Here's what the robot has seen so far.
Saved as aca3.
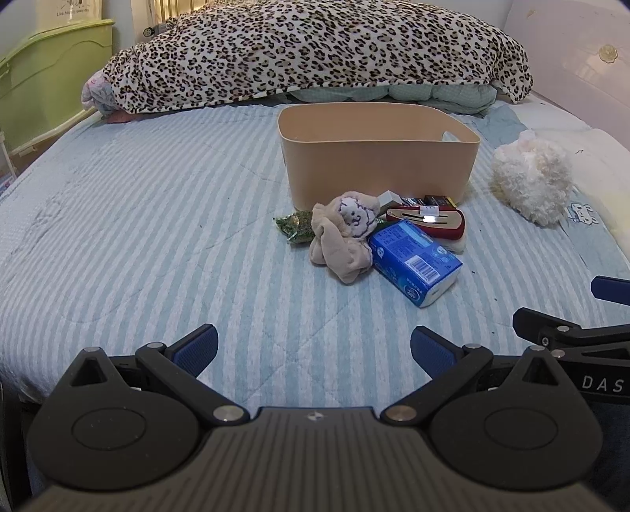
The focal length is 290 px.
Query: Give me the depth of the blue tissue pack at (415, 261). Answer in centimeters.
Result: 29.9 cm
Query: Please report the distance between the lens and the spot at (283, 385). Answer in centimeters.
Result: 24.7 cm
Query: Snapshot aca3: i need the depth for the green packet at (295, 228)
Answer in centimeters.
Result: 36.2 cm
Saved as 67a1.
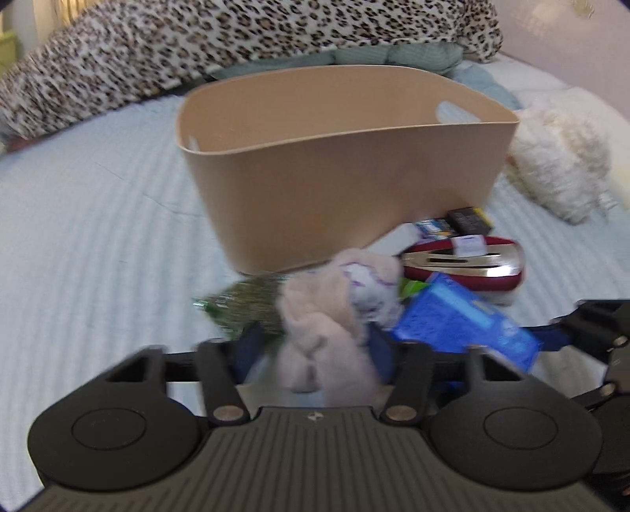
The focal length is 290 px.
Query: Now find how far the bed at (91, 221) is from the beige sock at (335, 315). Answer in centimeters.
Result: 30.5 cm
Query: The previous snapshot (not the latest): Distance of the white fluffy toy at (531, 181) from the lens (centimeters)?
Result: 37.8 cm
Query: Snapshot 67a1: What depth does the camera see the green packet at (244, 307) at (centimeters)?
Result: 18.4 cm
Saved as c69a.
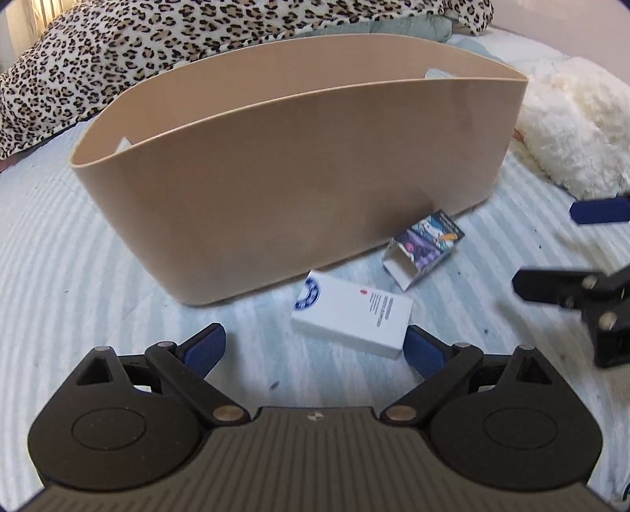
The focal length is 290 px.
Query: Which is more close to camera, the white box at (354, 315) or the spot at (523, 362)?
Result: the spot at (523, 362)
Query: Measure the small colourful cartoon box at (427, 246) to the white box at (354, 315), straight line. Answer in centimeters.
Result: 5.8 cm
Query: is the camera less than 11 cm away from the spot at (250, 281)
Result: no
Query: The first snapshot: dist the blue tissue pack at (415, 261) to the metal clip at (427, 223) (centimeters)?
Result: 8.2 cm
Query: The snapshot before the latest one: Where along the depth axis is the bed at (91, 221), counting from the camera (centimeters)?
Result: 26.4 cm
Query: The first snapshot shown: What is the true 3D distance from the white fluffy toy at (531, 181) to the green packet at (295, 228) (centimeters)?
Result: 39.1 cm
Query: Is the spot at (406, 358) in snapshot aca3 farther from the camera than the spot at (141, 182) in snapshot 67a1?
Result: no
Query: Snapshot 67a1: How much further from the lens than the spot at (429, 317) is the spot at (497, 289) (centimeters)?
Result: 2.8 cm
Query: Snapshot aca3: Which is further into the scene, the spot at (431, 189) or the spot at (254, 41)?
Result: the spot at (254, 41)
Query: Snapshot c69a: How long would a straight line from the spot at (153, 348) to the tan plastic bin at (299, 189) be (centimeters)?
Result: 8.7 cm
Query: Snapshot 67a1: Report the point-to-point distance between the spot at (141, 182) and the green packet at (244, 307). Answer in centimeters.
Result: 24.6 cm
